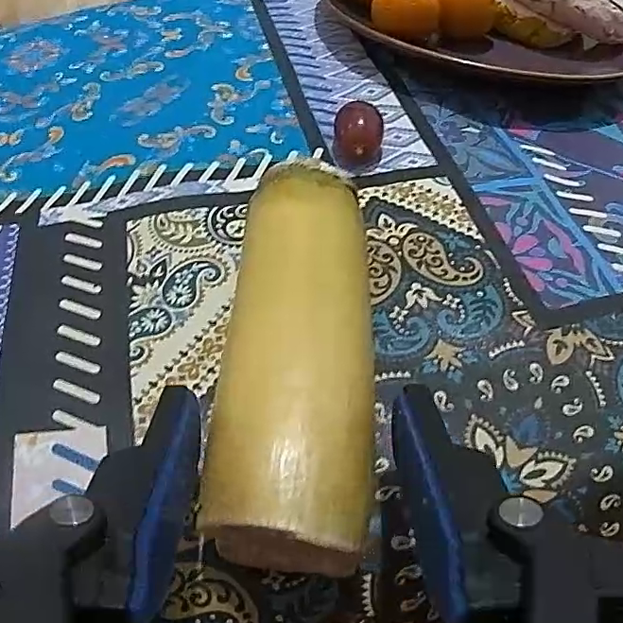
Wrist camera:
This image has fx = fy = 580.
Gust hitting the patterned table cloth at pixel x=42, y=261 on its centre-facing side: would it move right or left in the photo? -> left
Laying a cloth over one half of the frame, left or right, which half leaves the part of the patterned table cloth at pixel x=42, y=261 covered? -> left
